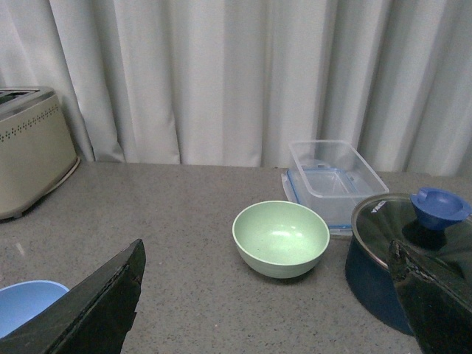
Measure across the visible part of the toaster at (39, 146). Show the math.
Real size ≈ 23.3 cm
Opposite edges: (39, 87), (39, 198)
Apparent size = 198 - 87 = 111 px
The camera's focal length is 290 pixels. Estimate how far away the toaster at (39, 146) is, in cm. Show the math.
Distance from the camera = focal length × real size / apparent size = 290 × 23.3 / 111 = 60.9 cm
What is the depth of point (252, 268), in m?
0.428
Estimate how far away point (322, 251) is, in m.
0.376
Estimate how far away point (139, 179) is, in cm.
66.2
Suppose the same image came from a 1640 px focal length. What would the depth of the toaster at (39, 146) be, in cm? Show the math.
Distance from the camera = focal length × real size / apparent size = 1640 × 23.3 / 111 = 344.3 cm
